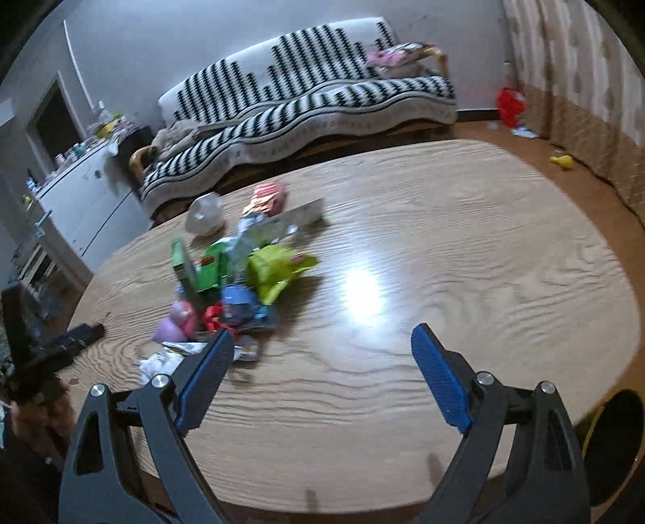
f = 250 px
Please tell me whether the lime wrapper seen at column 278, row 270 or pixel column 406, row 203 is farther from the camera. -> pixel column 406, row 203
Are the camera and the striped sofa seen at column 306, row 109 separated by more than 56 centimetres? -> yes
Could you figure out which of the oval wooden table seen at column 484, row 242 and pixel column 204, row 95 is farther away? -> pixel column 204, row 95
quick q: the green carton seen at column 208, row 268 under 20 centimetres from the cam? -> no
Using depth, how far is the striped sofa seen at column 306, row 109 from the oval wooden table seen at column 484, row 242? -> about 94.9 centimetres
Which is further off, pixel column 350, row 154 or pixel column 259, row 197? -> pixel column 350, row 154
